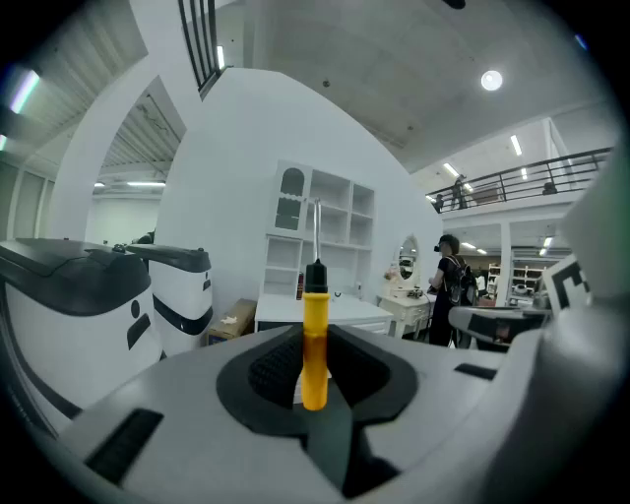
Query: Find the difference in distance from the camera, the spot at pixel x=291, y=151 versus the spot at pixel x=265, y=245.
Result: 0.30 meters
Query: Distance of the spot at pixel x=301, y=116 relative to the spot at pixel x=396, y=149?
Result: 5.06 meters
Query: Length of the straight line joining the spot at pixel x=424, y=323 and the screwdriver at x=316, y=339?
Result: 2.90 meters
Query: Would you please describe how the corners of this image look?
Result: The corners are dark, as is typical of a wide fisheye view.
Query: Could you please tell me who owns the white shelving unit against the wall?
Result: Can't tell from the photo
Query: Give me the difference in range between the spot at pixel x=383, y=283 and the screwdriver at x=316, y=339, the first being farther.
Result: 1.67 meters
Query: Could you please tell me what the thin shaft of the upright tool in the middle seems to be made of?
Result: Shiny metal
